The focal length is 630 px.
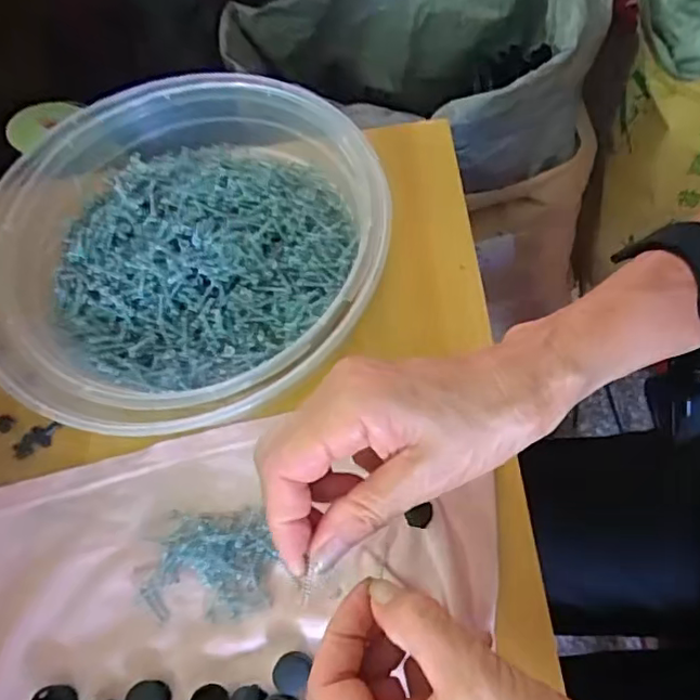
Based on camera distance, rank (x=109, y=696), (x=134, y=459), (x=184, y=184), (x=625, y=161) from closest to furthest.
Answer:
1. (x=109, y=696)
2. (x=134, y=459)
3. (x=184, y=184)
4. (x=625, y=161)

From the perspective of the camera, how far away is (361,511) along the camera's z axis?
0.244 m

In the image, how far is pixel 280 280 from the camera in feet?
1.200

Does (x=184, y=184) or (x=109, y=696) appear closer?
(x=109, y=696)

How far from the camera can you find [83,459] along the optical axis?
1.190 ft

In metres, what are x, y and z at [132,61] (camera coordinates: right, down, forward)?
(-0.288, -0.392, 1.005)

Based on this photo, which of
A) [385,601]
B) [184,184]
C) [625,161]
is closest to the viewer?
[385,601]

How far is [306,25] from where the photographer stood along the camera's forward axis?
0.712m

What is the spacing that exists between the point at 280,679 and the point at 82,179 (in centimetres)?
31.2

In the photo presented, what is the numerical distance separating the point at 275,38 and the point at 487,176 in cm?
26.2

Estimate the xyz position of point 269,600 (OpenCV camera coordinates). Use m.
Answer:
(-0.037, 0.122, 0.301)

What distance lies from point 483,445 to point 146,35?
0.927 metres

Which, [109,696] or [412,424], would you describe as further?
[109,696]

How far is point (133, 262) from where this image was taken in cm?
37.7

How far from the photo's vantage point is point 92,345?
0.364 m

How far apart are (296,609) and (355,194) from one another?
0.762ft

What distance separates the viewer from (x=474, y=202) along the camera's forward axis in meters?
0.630

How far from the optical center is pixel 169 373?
1.174ft

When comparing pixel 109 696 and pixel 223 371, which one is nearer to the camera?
pixel 109 696

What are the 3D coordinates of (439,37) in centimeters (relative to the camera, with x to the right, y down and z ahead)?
(10.5, -33.5, 72.4)

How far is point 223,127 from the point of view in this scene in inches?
16.83

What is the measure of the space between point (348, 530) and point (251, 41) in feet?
1.938

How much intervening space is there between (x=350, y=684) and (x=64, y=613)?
16.4cm
